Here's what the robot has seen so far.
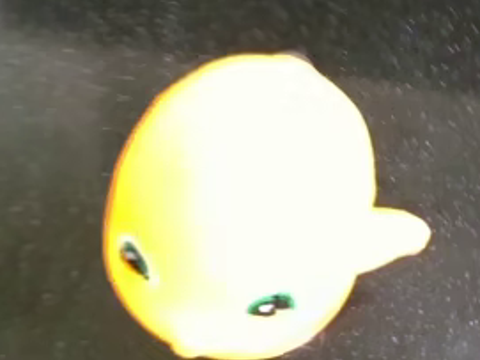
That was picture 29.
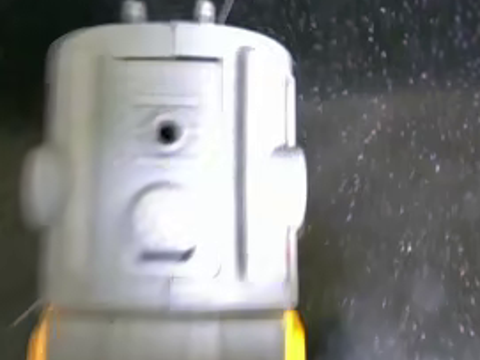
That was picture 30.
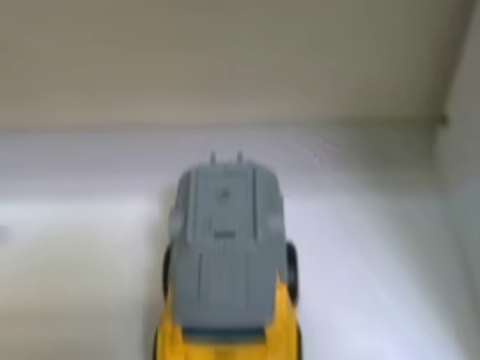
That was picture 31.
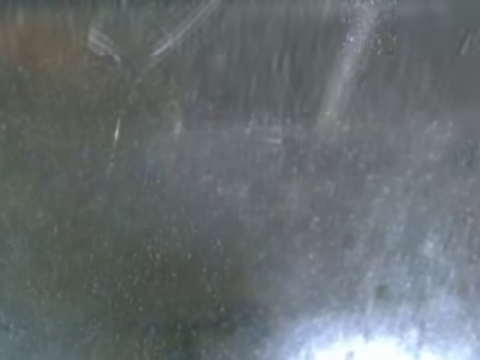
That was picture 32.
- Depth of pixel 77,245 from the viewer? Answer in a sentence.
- In this image, the depth of pixel 77,245 is roughly 0.295 metres.
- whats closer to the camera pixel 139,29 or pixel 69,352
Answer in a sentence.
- Checking pixel 139,29 against pixel 69,352, the one with less depth is pixel 69,352.
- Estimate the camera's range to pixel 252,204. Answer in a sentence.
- From where the picture was taken, pixel 252,204 is about 0.304 metres away.
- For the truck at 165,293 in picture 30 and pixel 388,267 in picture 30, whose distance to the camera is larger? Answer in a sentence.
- From the camera's viewpoint, the farther of the truck at 165,293 in picture 30 and pixel 388,267 in picture 30 is pixel 388,267 in picture 30.
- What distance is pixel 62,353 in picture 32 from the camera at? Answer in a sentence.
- The camera sees pixel 62,353 in picture 32 at a depth of 0.281 metres.
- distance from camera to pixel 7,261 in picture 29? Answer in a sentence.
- Pixel 7,261 in picture 29 lies at roughly 0.247 metres from the camera.
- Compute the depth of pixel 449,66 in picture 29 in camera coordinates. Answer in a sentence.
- From where the picture was taken, pixel 449,66 in picture 29 is about 0.274 metres away.
